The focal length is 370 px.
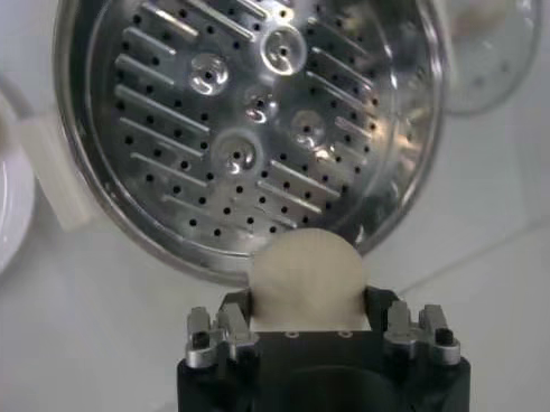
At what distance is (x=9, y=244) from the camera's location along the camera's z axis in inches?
16.35

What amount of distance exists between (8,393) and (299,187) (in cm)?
42.3

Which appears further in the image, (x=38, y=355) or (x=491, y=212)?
(x=491, y=212)

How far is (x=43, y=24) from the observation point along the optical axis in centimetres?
41.5

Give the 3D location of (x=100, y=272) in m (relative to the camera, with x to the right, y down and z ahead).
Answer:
(-0.211, 0.081, 0.459)

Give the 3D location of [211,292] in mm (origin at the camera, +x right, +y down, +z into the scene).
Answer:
(-84, 115, 498)

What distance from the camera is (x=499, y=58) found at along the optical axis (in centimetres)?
56.0

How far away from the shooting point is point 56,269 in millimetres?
446

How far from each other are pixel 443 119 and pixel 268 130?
156 mm

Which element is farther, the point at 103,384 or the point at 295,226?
the point at 103,384

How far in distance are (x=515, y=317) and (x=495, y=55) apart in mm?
392

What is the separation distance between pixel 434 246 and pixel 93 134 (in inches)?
19.03

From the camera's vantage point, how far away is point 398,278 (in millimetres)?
551

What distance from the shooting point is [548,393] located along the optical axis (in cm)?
39.5

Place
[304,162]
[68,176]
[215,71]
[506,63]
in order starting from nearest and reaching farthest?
[68,176]
[215,71]
[304,162]
[506,63]

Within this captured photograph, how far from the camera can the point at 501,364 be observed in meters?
0.41

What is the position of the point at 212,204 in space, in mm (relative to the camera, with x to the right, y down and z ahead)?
(-58, -2, 350)

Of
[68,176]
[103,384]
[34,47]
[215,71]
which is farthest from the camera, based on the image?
[103,384]

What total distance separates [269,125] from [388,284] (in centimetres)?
32.9

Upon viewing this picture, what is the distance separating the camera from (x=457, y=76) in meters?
0.54

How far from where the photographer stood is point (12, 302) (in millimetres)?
438

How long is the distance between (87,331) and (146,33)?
356mm

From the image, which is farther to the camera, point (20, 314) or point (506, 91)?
point (506, 91)
